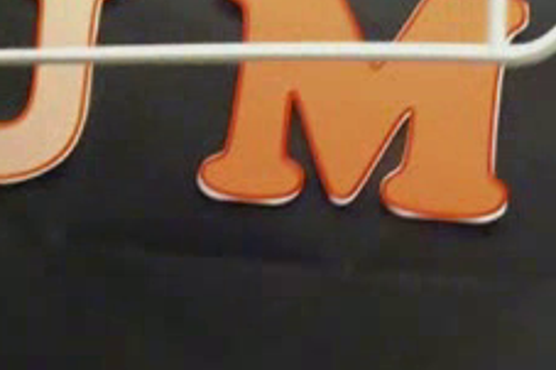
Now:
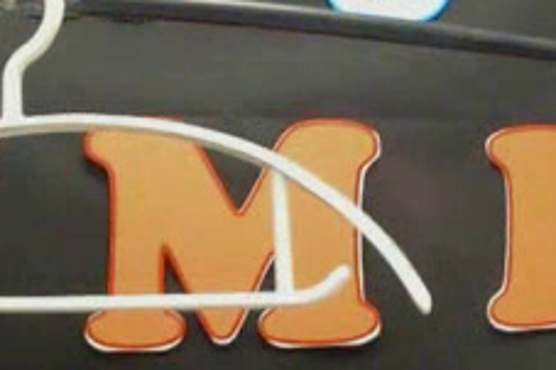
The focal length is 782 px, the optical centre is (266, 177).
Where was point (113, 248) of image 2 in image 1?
[239, 91]
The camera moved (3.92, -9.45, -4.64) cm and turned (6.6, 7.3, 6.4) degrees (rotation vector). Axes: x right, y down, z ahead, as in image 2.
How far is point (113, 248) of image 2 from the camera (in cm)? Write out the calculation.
Match in image 1: (239, 91)
Lens distortion: too large to triangulate
Depth: about 97.1 cm
